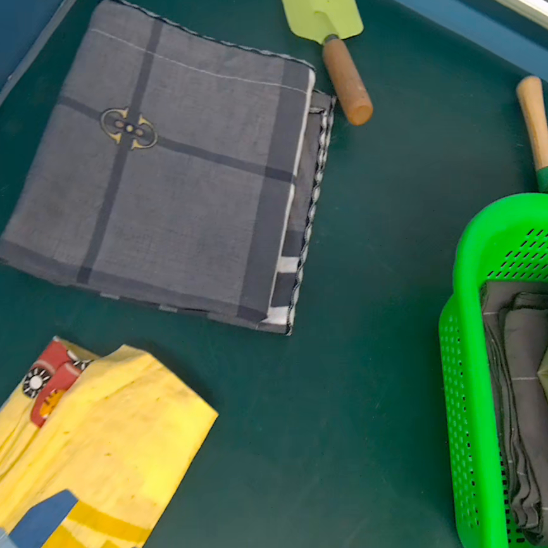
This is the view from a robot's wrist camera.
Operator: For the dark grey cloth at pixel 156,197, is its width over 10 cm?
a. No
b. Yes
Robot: b
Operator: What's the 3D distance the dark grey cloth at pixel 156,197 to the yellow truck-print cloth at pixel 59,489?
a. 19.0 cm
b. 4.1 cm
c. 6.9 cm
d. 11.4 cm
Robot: a
